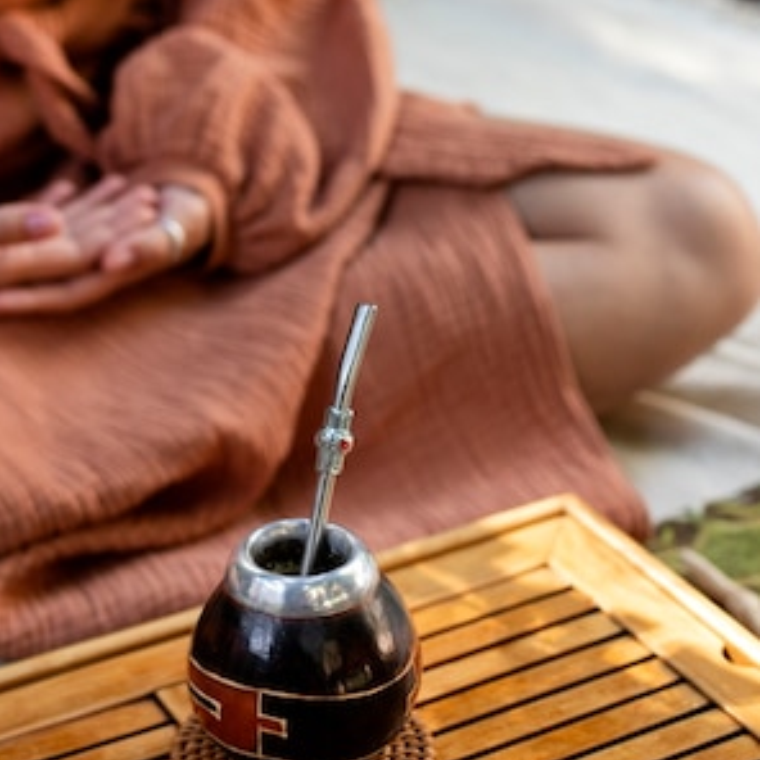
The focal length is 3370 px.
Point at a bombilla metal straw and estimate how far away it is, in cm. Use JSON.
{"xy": [337, 430], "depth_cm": 129.9}
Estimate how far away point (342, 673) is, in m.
1.290
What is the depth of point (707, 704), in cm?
137.9
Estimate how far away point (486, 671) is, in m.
1.408
